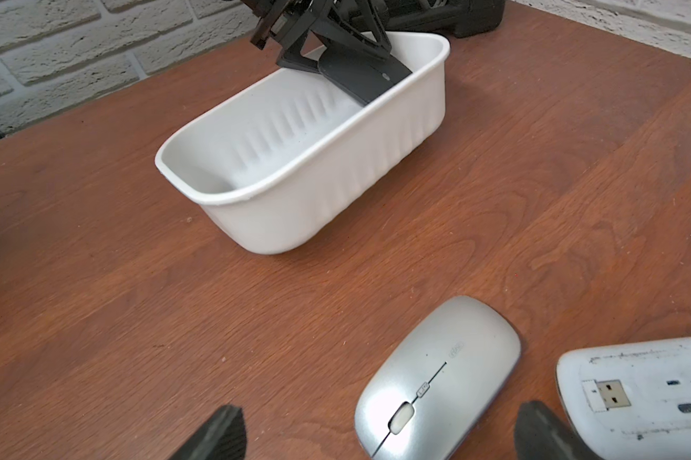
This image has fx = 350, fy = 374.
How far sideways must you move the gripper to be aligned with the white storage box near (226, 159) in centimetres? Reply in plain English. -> For the white storage box: 14.4 centimetres to the left.
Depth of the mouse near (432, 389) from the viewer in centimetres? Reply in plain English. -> Depth: 19.6 centimetres.
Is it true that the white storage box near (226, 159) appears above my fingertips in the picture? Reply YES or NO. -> YES.
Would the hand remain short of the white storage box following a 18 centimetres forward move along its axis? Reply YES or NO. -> YES.
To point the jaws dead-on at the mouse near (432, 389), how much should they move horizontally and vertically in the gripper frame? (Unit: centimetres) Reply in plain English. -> The sideways and vertical offset from the gripper's axis to the mouse near (432, 389) is 2.7 centimetres to the right and 7.6 centimetres down.
